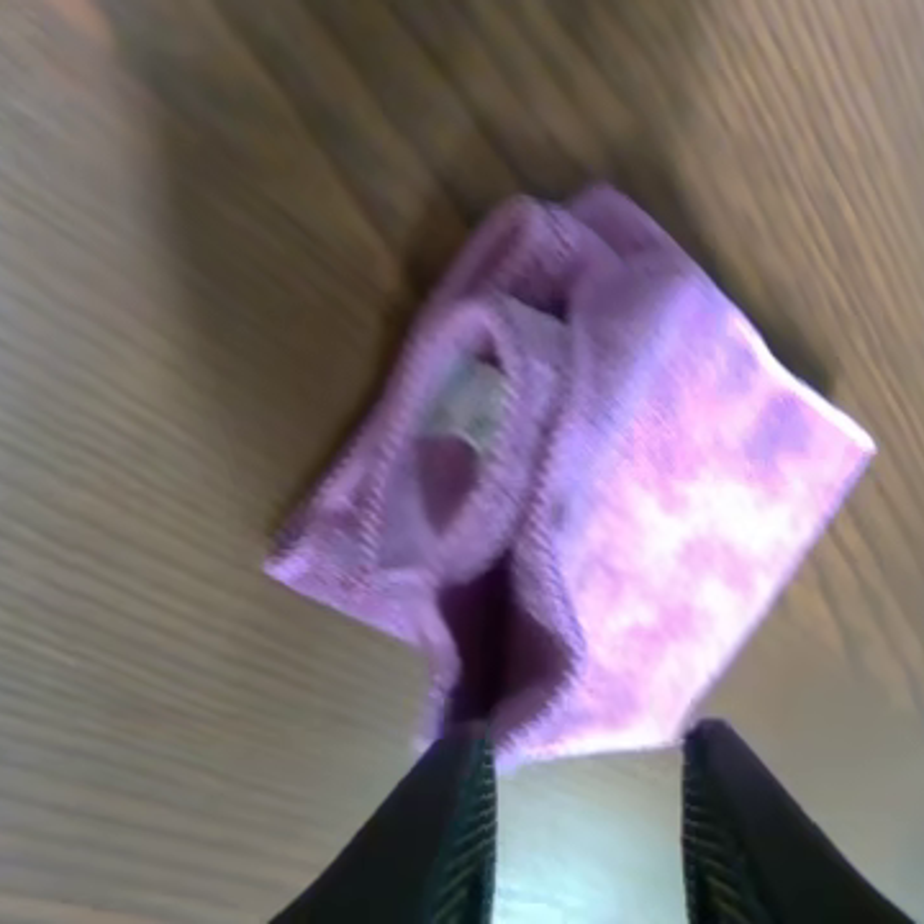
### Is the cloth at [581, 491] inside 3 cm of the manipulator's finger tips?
Nope.

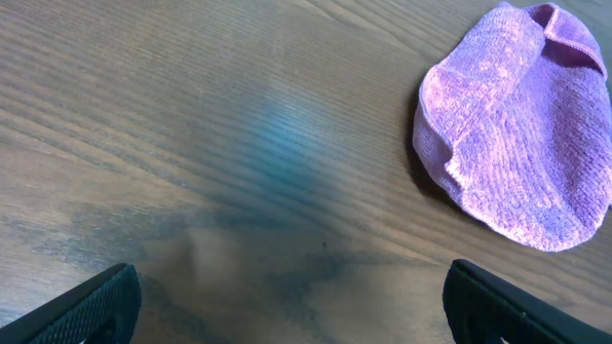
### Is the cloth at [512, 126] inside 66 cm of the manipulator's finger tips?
Yep.

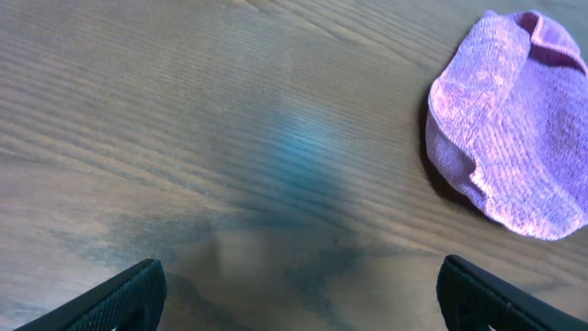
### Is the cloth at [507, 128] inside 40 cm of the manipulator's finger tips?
Yep.

